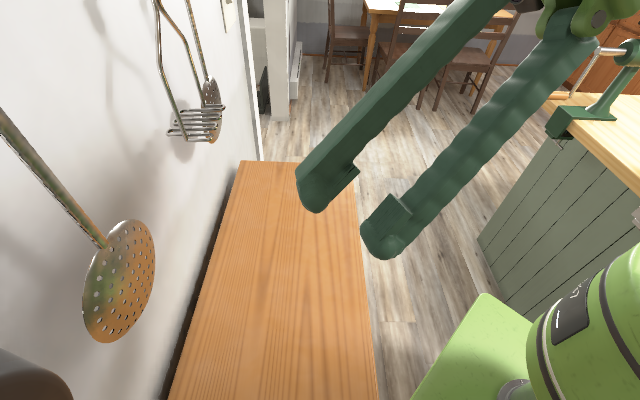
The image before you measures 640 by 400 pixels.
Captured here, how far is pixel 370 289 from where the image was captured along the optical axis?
4.962ft

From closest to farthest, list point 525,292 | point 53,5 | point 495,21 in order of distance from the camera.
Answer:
1. point 53,5
2. point 525,292
3. point 495,21

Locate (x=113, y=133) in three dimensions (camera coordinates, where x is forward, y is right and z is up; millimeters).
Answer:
(329, -229, 74)

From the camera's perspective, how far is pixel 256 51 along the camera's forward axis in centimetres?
283.7

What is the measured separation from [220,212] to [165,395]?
0.385 meters

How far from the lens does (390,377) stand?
4.051ft

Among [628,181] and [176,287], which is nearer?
[176,287]

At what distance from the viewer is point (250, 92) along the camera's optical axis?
3.298ft

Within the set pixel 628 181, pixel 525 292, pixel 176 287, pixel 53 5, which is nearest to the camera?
pixel 53 5

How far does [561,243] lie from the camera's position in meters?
1.180

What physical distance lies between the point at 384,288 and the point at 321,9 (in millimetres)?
3247

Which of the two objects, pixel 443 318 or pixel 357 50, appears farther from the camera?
pixel 357 50

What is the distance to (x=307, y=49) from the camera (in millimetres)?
3698

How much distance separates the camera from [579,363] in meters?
0.434

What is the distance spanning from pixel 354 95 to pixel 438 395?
2.765 meters

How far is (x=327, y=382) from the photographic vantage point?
1.499ft

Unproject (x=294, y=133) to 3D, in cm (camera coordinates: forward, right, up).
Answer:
(248.5, -21.4, 55.8)

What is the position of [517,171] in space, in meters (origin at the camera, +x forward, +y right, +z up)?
(2.269, 1.512, 0.218)

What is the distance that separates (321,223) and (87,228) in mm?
502

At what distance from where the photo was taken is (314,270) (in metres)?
0.594

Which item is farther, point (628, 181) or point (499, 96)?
point (628, 181)

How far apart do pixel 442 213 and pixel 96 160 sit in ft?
6.274

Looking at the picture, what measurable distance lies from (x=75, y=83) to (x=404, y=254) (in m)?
1.622
